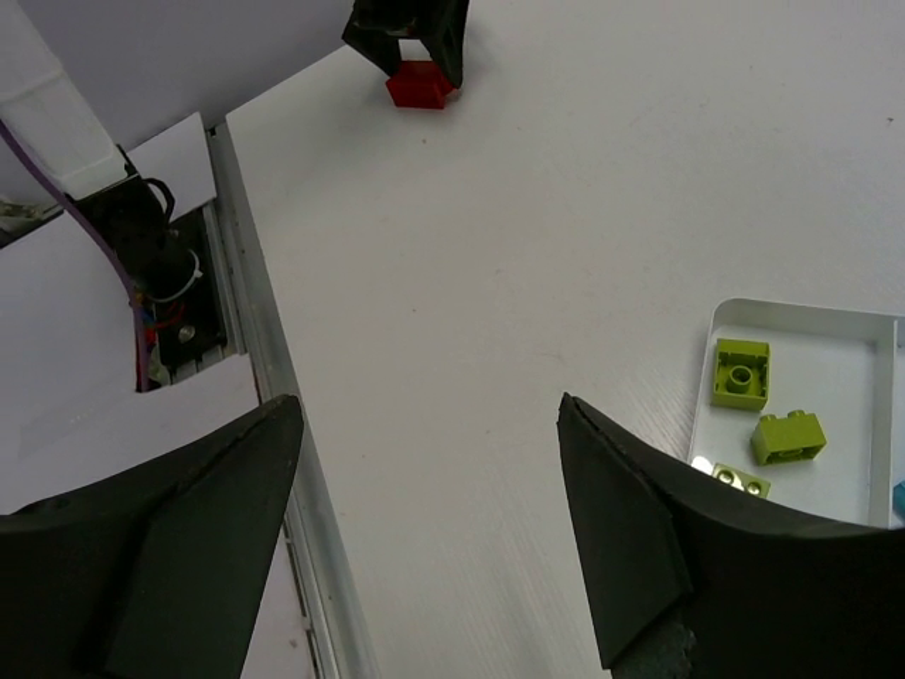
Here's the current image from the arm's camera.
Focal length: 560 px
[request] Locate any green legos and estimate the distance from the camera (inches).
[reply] (x=788, y=432), 12.8 inches
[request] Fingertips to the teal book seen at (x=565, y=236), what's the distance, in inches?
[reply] can't see any teal book
